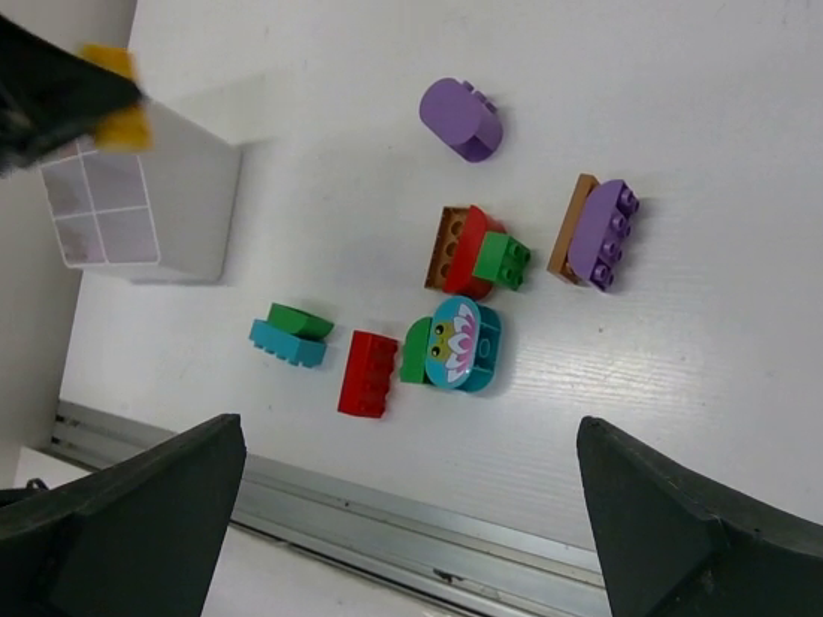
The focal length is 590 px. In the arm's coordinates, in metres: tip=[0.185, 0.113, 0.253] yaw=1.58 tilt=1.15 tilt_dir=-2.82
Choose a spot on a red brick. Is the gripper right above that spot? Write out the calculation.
Red brick: at (371, 375)
Where the gripper would land: (655, 449)
Error right in the image: about -0.195 m
Error up in the image: about 0.056 m
Image right, in the arm's axes = (cos(yaw), sin(yaw)) = (cos(1.58), sin(1.58)) = (-0.009, 1.000)
Image up, in the arm's axes = (-sin(yaw), cos(yaw)) = (-1.000, -0.009)
Move = error right * image right + error up * image up = -0.195 * (-0.009, 1.000) + 0.056 * (-1.000, -0.009) = (-0.054, -0.196) m
New position = tip + move = (0.185, 0.113) + (-0.054, -0.196) = (0.131, -0.083) m
Distance to move = sqrt((-0.054)^2 + (-0.196)^2) = 0.203 m
Lined up (within 0.02 m)? 0.203 >= 0.02, so no
